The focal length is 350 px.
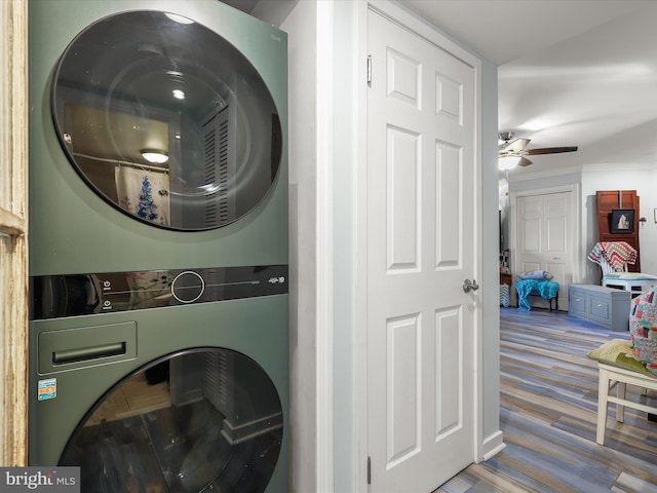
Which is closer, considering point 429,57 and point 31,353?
point 31,353

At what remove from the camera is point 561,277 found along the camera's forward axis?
6.18 metres

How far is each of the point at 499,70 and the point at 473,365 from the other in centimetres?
229

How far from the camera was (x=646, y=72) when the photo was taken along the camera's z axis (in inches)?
110

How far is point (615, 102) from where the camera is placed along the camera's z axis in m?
3.38

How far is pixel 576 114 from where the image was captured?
371 cm

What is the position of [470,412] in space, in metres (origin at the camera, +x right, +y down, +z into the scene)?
(0.73, 0.85, 1.81)

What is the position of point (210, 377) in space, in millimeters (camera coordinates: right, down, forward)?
(-321, 358, 969)

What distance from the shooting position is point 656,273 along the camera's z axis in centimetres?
576

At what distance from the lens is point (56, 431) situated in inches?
29.8

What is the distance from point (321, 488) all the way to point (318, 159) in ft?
3.67

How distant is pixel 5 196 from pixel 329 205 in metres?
0.83

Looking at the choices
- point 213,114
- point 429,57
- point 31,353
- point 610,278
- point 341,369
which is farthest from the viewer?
point 610,278

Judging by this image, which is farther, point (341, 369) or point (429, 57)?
point (429, 57)

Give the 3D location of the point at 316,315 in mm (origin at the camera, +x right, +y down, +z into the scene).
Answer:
(-40, 236, 1205)

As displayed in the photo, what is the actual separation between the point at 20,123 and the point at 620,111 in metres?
4.76

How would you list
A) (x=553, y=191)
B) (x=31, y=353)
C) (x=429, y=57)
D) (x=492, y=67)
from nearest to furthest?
(x=31, y=353) < (x=429, y=57) < (x=492, y=67) < (x=553, y=191)

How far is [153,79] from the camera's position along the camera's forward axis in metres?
0.87

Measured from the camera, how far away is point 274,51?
1.10m

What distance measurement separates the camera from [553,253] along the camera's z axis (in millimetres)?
6305

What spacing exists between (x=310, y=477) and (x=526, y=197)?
693cm

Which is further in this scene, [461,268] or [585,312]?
[585,312]

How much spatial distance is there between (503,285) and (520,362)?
3.55 m
